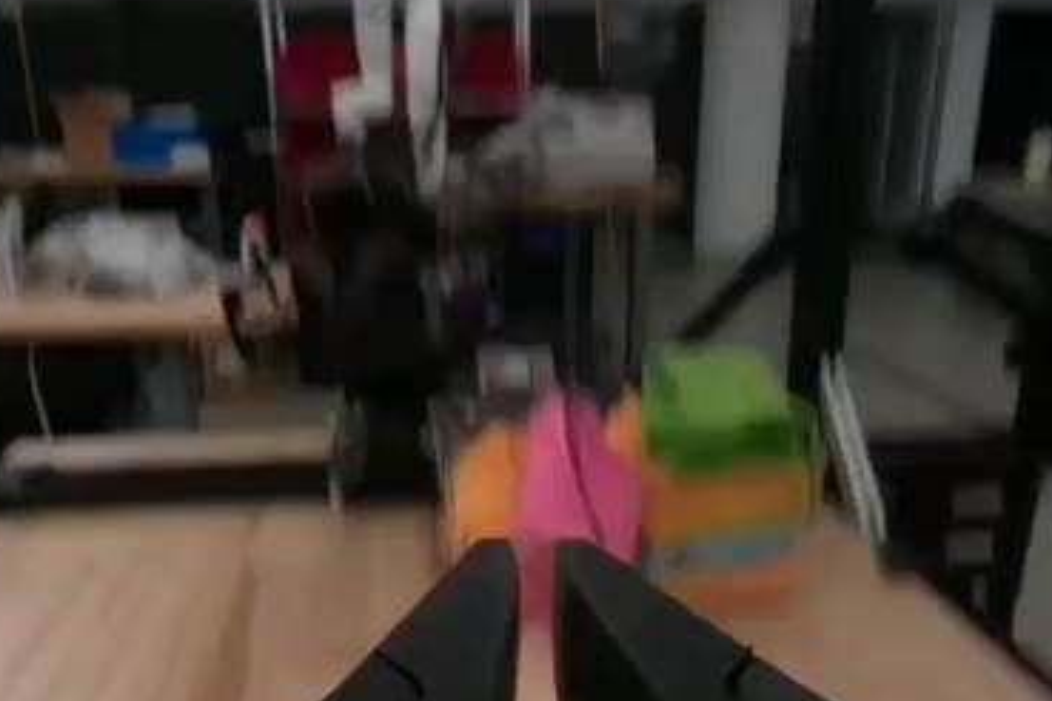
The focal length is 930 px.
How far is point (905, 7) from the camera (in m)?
4.577
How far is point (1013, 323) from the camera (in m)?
0.873
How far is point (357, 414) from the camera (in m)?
0.817
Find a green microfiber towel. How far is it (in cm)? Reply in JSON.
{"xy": [722, 417], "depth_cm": 57.9}
